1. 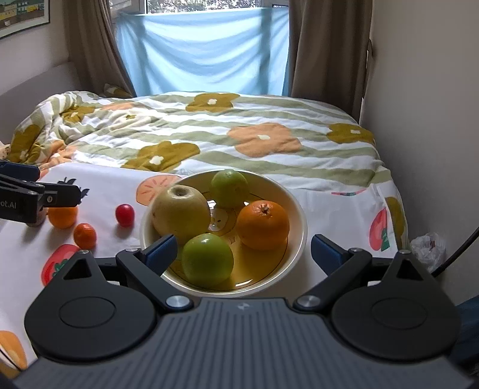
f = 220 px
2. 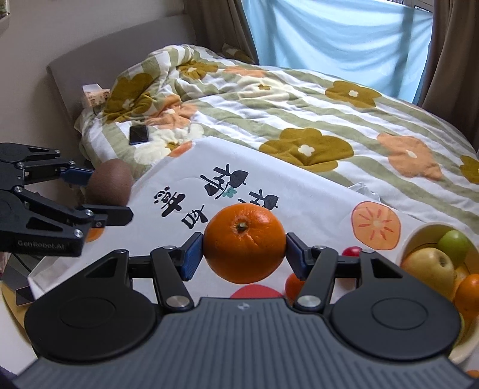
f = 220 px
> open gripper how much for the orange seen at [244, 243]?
1.9 inches.
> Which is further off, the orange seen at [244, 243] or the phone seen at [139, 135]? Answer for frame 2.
The phone.
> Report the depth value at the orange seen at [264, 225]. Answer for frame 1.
9.2 inches.
